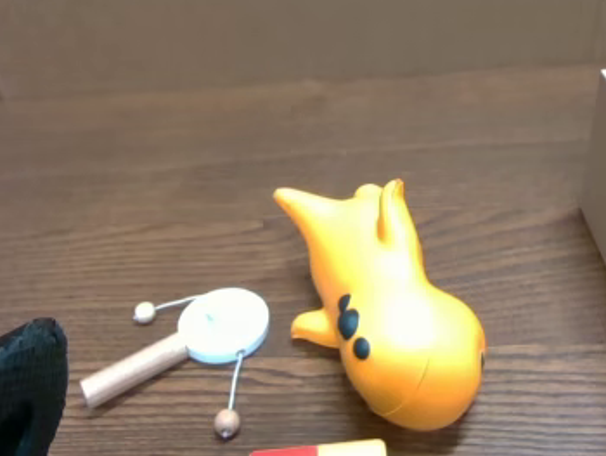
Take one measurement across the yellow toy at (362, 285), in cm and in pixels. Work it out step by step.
Actual size ≈ 13.7 cm
Edge pixels: (312, 194), (439, 427)
Size in pixels = sqrt((439 - 312)^2 + (427 - 194)^2) = 265 px
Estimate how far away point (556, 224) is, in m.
0.38
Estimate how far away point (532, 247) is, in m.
0.36
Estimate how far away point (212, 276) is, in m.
0.36
